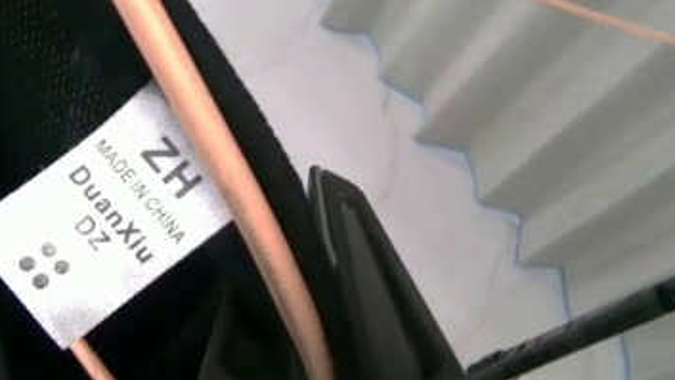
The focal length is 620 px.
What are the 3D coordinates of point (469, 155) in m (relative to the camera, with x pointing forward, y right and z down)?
(1.599, 0.320, -0.085)

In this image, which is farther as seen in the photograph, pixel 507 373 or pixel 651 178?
pixel 651 178

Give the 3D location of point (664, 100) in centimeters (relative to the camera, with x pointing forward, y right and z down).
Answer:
(119.7, 57.9, -16.0)

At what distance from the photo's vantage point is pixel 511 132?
1.479 meters

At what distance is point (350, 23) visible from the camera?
5.383 feet

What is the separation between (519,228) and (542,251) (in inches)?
4.35

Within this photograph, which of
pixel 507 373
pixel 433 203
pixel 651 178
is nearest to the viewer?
pixel 507 373

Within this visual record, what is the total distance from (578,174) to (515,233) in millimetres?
226

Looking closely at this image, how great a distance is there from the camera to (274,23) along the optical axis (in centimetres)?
158.4

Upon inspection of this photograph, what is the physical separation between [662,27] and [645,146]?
225 millimetres

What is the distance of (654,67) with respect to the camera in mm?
1175

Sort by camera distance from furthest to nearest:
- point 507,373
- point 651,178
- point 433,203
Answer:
point 433,203, point 651,178, point 507,373

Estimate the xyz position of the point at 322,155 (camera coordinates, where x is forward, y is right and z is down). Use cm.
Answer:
(143.6, -4.0, -7.9)

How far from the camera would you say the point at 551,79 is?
1381mm

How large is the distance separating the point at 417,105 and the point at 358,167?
281mm

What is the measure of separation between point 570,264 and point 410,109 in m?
0.529

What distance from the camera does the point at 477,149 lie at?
157.4 cm

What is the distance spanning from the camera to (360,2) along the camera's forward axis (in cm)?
159.3

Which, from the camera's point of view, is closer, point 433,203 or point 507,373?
point 507,373

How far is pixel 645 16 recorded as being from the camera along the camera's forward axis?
3.859 feet

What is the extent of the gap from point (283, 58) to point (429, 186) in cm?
47.4

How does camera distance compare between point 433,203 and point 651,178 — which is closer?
point 651,178

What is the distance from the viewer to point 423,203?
1.498 meters
